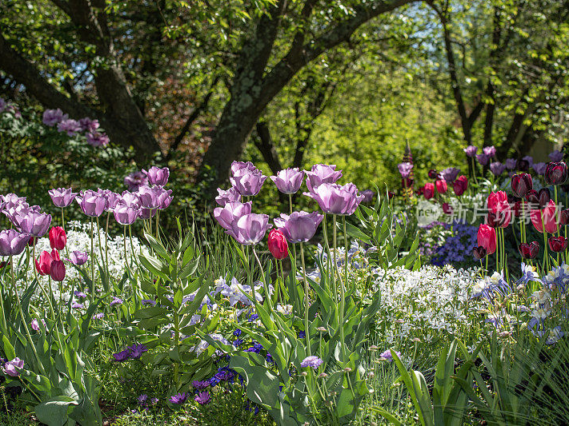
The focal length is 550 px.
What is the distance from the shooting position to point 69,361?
2169 millimetres

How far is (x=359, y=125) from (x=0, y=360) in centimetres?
927

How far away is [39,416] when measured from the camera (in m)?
2.10

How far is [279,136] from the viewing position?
10938 mm

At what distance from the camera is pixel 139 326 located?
2.29 m

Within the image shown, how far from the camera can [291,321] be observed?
87.5 inches

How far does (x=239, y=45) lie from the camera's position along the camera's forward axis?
8.62m

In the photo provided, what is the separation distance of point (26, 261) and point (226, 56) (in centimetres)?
658

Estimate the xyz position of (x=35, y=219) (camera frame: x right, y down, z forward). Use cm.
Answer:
(-102, 3, 221)

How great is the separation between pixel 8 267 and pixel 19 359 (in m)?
1.07

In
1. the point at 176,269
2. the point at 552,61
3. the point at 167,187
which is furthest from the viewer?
the point at 552,61

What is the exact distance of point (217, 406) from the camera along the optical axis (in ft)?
7.14

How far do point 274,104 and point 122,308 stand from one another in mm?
7589

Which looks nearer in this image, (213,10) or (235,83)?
(213,10)

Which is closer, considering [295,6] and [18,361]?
[18,361]

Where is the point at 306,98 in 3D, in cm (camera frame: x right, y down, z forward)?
(40, -202, 965)

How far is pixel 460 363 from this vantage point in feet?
8.17

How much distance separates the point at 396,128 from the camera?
35.5ft

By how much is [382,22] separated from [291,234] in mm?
8139

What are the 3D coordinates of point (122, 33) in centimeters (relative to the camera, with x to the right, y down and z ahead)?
(-251, -278, 837)

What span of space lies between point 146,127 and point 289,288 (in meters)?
5.38

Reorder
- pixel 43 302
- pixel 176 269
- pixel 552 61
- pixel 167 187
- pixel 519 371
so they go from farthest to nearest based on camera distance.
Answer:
pixel 552 61 > pixel 167 187 > pixel 43 302 > pixel 176 269 > pixel 519 371

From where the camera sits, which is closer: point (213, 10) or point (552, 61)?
point (213, 10)
